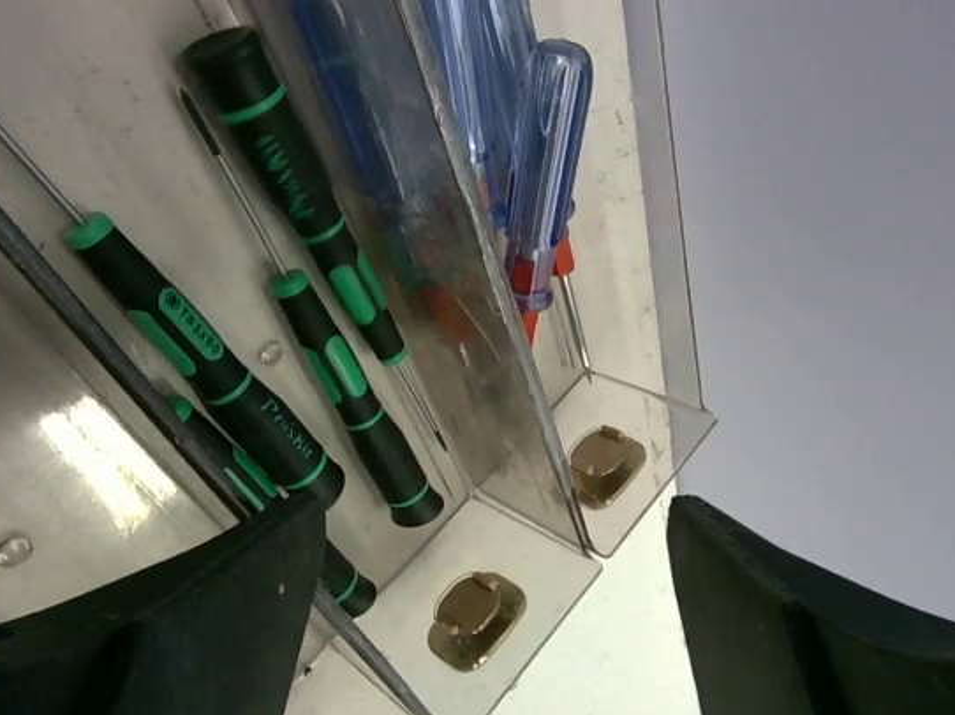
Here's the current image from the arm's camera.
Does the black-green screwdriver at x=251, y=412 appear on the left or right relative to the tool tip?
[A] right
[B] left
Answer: B
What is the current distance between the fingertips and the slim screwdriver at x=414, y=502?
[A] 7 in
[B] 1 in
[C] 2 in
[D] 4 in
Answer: D
